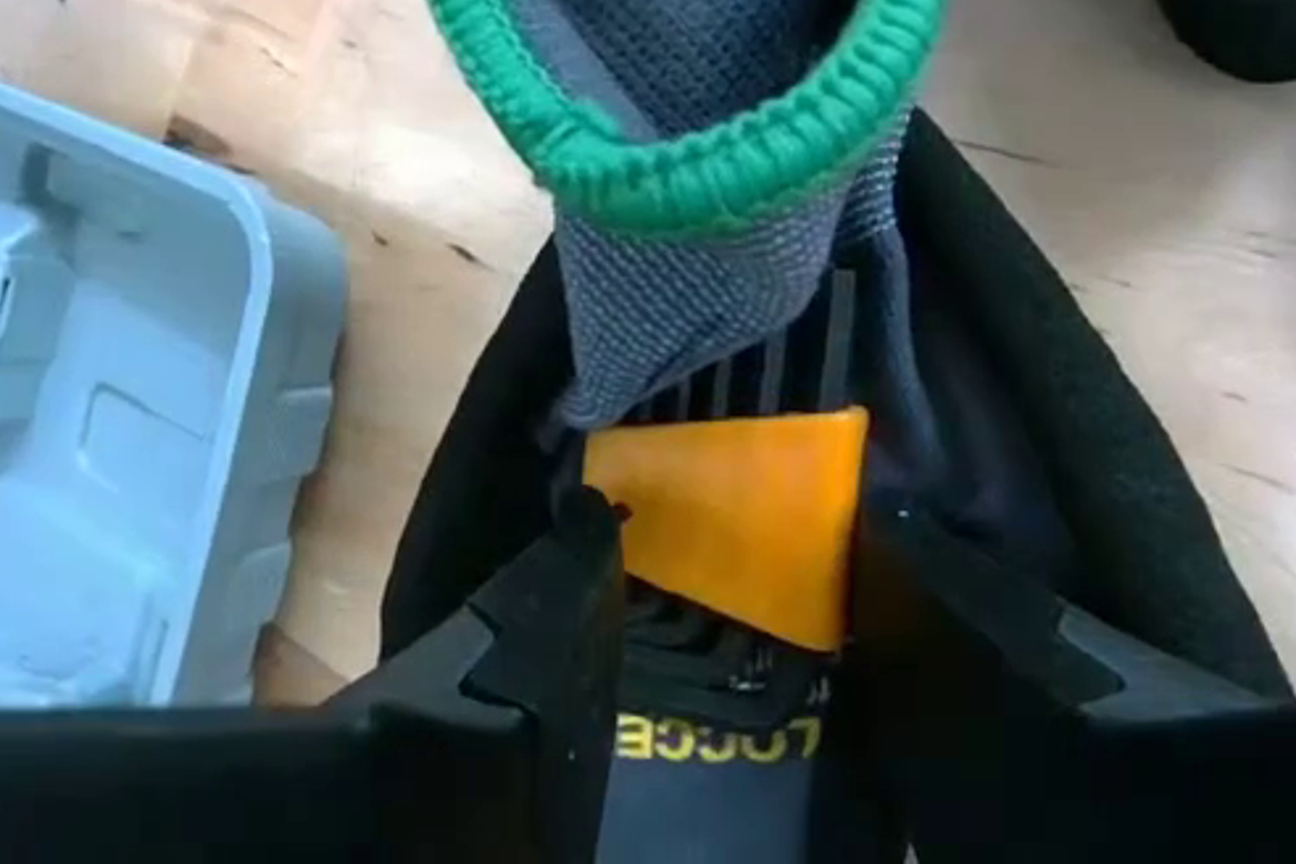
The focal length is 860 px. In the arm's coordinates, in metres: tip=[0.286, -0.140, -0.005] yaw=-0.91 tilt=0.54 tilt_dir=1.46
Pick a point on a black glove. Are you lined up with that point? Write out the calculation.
Black glove: at (1062, 496)
Going straight down, the gripper lands at: (753, 536)
Gap right in the picture ≈ 0.036 m
Gap up in the picture ≈ 0.007 m
Picture right, in the arm's axes = (cos(yaw), sin(yaw)) = (cos(-0.91), sin(-0.91)) = (0.614, -0.790)
Picture up, in the arm's axes = (-sin(yaw), cos(yaw)) = (0.790, 0.614)
Move = gap right · picture right + gap up · picture up = 0.036 · (0.614, -0.790) + 0.007 · (0.790, 0.614) = (0.028, -0.024) m
New position = tip + move = (0.286, -0.140) + (0.028, -0.024) = (0.314, -0.164) m
Length of the move = √(0.028² + (-0.024)²) = 0.037 m
Lined up (within 0.02 m)? 0.037 ≥ 0.02, so no
